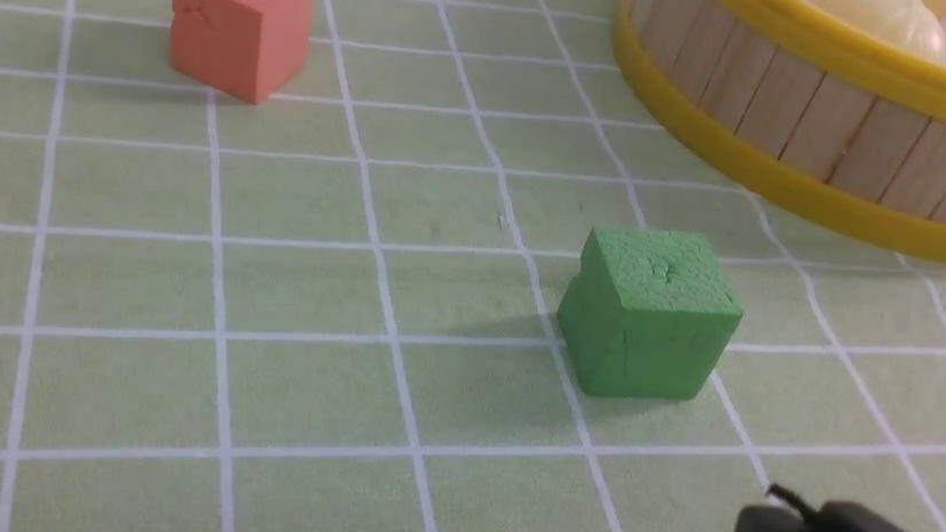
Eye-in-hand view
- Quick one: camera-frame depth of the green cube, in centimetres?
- approx. 26 cm
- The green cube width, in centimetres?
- approx. 5 cm
